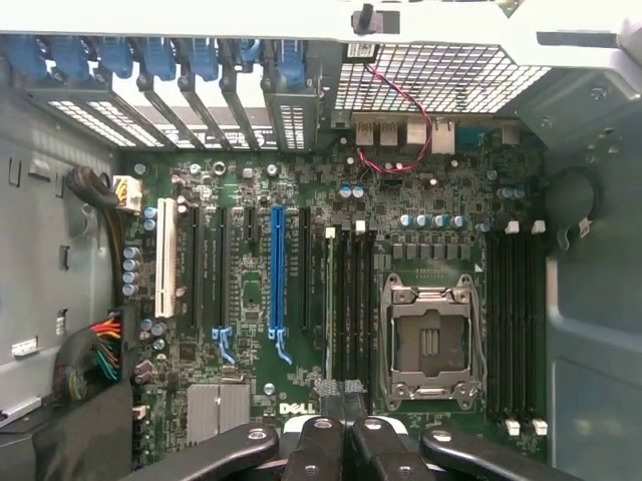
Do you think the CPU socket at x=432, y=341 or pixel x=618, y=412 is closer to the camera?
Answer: Pixel x=618, y=412, I think.
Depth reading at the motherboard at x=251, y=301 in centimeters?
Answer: Around 29.8 cm.
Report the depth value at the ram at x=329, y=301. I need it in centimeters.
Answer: The camera is 27.0 cm from the ram at x=329, y=301.
